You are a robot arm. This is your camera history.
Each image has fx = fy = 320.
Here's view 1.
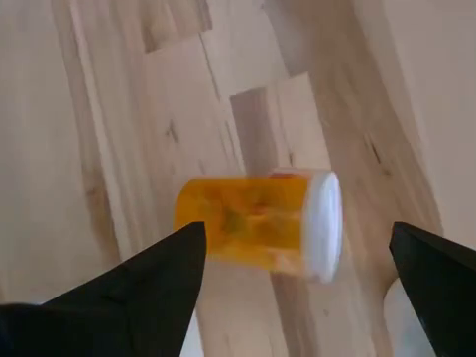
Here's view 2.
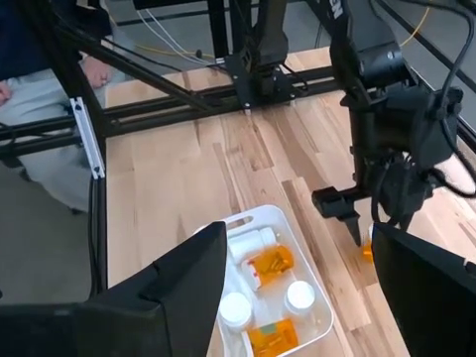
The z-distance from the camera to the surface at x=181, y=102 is 74.9 cm.
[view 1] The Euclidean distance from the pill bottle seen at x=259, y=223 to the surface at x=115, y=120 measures 12.1 cm.
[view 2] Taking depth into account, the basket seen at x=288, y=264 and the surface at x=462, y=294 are 44.9 cm apart.
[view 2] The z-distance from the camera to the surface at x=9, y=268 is 154.8 cm.
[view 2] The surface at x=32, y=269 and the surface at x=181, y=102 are 125.3 cm apart.
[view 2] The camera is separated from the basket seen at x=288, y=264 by 49.1 cm.
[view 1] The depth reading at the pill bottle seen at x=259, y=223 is 13.4 cm.
